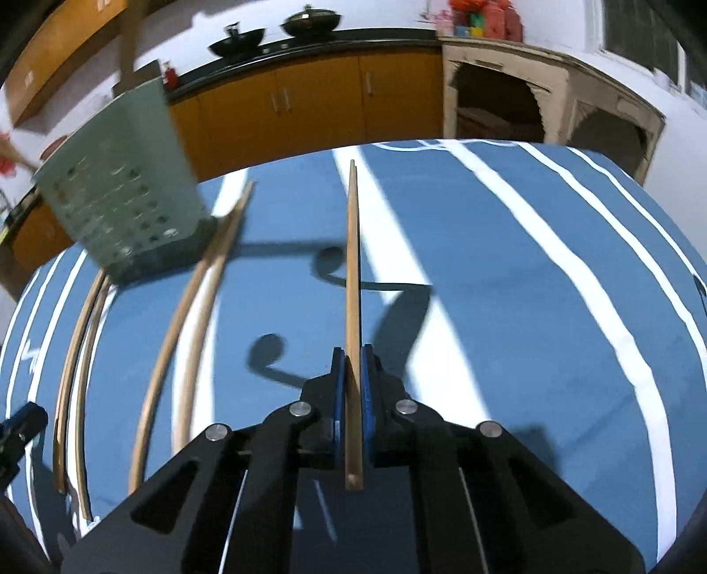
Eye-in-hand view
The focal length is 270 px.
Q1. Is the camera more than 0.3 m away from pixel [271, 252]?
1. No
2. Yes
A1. 1. No

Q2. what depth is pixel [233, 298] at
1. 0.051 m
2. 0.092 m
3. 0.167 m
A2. 3. 0.167 m

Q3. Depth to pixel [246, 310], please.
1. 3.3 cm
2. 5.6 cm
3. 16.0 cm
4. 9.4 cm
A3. 3. 16.0 cm

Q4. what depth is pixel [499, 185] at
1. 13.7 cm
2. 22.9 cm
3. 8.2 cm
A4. 2. 22.9 cm

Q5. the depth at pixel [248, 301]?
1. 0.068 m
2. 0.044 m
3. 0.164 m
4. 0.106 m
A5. 3. 0.164 m

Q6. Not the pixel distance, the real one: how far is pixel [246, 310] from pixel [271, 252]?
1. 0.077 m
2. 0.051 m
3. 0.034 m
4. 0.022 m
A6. 2. 0.051 m

